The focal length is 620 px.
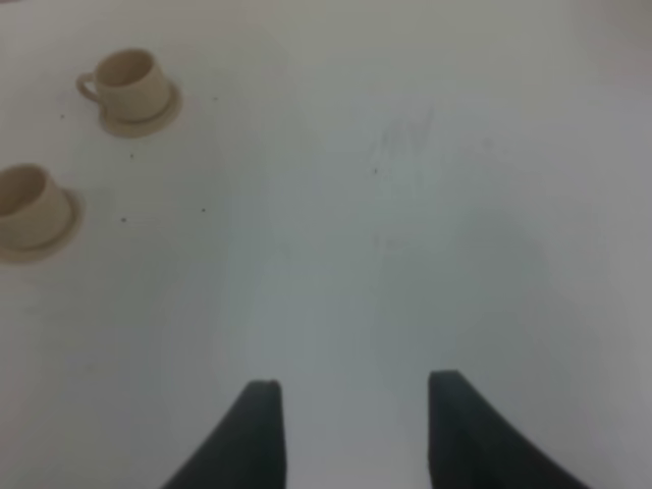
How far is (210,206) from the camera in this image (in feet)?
1.510

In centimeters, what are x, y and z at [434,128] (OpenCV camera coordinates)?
(8.4, -9.2, 49.2)

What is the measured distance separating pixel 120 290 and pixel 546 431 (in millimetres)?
279

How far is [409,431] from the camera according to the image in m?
0.346

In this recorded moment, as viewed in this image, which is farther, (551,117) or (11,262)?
(551,117)

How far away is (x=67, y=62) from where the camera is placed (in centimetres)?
58.4

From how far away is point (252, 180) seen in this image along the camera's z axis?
473mm

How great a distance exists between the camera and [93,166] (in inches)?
19.51

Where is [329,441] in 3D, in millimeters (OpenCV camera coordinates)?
(1, 109, 345)

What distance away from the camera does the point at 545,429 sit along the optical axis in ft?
1.110

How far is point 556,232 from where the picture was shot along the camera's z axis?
421mm

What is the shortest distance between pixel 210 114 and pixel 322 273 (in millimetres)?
193

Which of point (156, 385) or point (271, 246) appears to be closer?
point (156, 385)

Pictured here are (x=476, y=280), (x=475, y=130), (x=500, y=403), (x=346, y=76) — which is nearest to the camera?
(x=500, y=403)

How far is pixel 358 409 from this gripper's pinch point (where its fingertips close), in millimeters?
244

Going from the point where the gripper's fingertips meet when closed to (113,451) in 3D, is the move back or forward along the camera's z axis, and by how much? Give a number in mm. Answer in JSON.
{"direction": "back", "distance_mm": 24}

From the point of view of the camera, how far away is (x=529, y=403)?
35.0 centimetres

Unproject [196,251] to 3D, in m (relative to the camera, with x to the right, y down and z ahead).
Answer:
(-0.093, 0.004, 0.436)

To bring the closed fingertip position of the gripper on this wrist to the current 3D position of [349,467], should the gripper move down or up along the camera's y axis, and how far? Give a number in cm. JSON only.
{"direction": "down", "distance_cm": 8.9}

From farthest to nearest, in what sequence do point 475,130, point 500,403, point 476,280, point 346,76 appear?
point 346,76, point 475,130, point 476,280, point 500,403

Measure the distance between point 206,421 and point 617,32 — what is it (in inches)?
18.66

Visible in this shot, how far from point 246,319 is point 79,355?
10.5 centimetres

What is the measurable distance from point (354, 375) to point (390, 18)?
0.367 meters

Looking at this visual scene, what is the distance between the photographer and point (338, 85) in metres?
0.535

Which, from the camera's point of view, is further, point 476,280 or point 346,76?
point 346,76

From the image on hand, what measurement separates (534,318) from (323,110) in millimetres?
244

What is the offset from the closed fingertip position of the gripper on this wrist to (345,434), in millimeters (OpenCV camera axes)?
(7, 75, 227)
